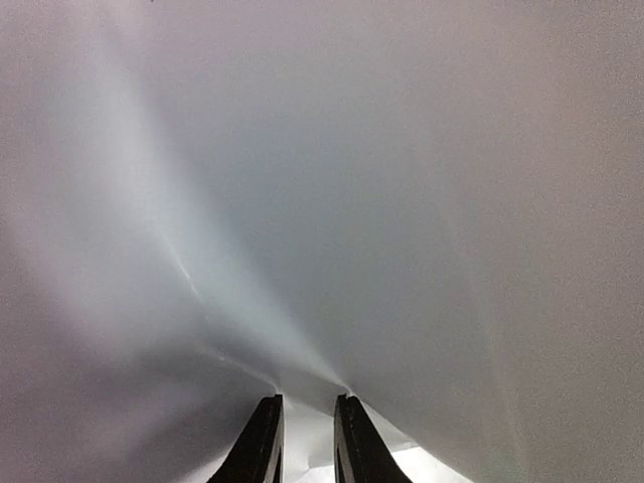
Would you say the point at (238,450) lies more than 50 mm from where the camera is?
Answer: yep
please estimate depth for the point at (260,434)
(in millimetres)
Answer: 71
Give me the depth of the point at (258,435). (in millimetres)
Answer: 70
